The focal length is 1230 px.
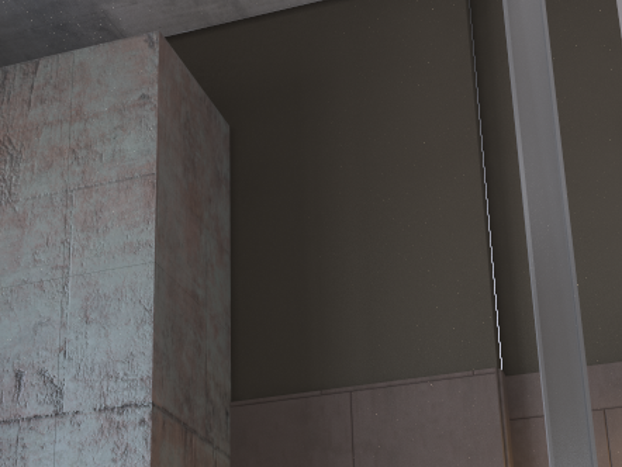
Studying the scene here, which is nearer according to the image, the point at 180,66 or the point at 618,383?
the point at 618,383

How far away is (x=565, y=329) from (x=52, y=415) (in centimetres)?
322

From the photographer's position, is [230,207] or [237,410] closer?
[237,410]

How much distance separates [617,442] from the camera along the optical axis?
15.9 feet

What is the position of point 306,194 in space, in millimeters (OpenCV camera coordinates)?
(-24, -170, 5649)

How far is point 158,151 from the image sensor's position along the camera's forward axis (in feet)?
16.4

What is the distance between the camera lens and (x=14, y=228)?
505cm

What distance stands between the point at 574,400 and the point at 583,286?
3.57m

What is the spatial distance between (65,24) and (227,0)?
2.70 feet

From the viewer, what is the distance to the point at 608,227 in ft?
17.3

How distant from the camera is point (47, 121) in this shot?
17.2ft

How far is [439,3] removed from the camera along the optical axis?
5861 mm

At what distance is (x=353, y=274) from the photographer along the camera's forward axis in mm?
5404

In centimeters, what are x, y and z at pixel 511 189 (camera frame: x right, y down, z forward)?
(87, -19, 548)

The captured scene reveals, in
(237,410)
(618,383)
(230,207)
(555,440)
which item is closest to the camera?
(555,440)

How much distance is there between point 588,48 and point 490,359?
1549 mm

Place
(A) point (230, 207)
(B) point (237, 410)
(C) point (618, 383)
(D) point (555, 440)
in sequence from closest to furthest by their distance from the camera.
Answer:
1. (D) point (555, 440)
2. (C) point (618, 383)
3. (B) point (237, 410)
4. (A) point (230, 207)

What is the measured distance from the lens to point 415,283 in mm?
5293

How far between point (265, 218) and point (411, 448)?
51.9 inches

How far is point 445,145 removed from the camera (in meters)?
5.53

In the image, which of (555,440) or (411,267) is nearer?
(555,440)

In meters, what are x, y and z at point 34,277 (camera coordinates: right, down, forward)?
(-1.11, 0.18, 4.92)

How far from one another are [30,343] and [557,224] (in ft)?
11.0
